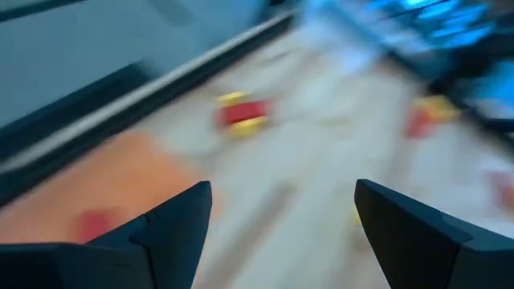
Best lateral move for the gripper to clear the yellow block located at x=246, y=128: right.
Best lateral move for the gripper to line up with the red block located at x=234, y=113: left.
